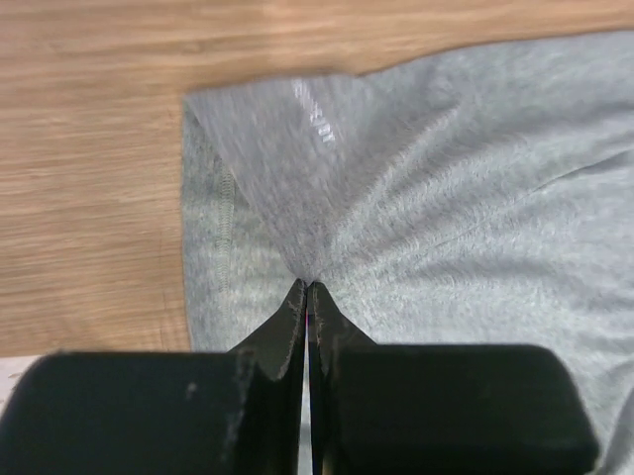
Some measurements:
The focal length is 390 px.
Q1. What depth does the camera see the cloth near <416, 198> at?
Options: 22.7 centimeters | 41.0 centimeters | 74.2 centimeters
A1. 22.7 centimeters

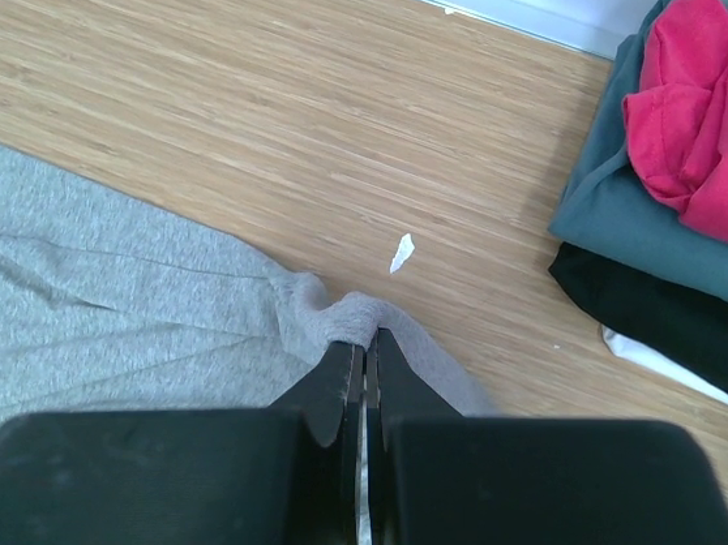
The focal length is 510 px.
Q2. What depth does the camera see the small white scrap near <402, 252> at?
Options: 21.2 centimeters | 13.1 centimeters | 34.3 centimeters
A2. 34.3 centimeters

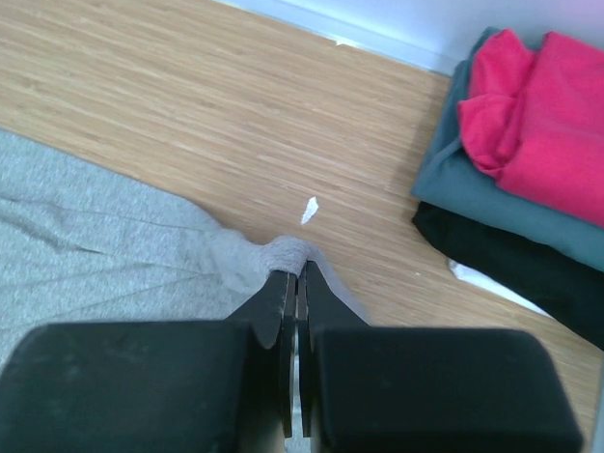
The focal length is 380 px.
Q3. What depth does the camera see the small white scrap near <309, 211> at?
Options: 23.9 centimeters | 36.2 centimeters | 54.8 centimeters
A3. 36.2 centimeters

